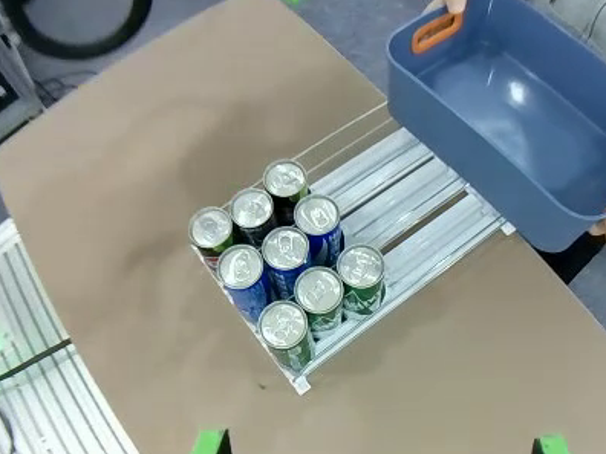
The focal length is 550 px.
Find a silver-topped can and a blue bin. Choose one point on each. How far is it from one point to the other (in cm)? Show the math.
Silver-topped can: at (360, 263), depth ≈ 59.0 cm
Blue bin: at (513, 103), depth ≈ 61.1 cm
Difference in the image plane ≈ 26.4 cm
Depth difference = 61.1 - 59.0 = 2.1 cm
Straight-line distance = √(difference in the image plane² + depth difference²) = √(26.4² + 2.1²) = 26.5 cm
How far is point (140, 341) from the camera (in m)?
0.698
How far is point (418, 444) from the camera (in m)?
0.668
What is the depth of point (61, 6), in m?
2.024
